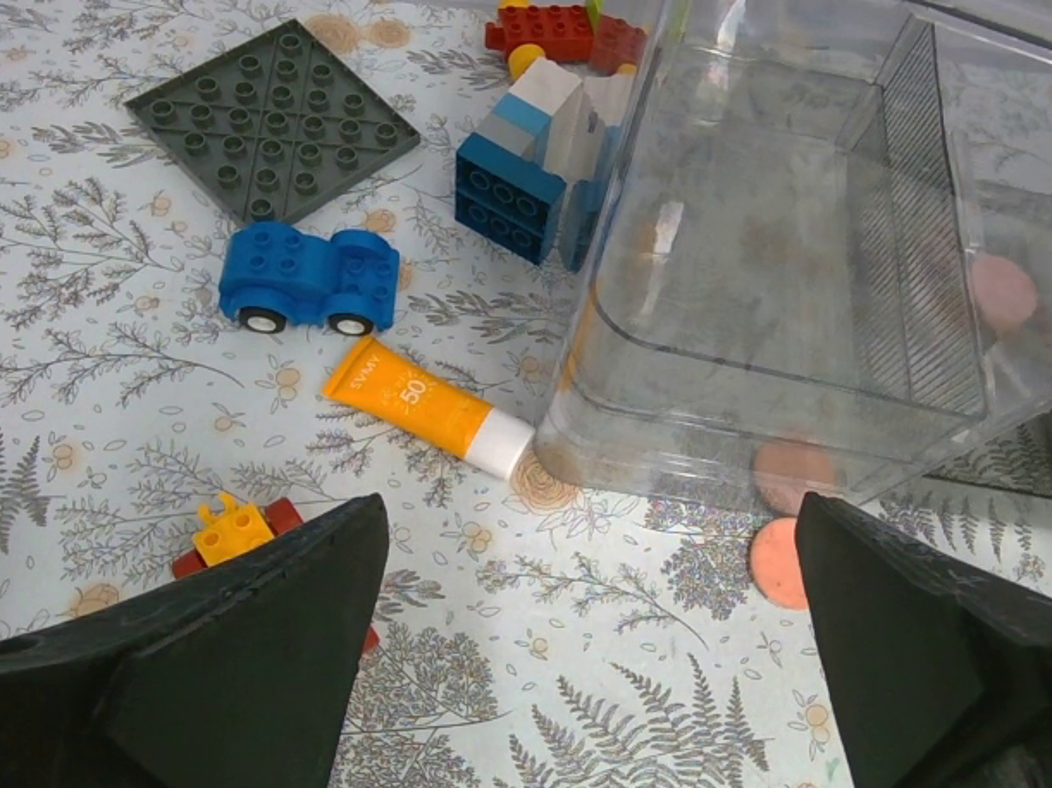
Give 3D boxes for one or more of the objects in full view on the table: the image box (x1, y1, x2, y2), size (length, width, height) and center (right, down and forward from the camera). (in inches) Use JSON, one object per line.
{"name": "blue toy car", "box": [219, 222, 399, 336], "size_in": [3.7, 2.3, 1.6], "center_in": [-4.7, -2.4, 17.2]}
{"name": "orange sunscreen tube", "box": [322, 337, 534, 480], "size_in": [4.4, 1.4, 1.0], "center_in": [-2.1, 0.4, 16.6]}

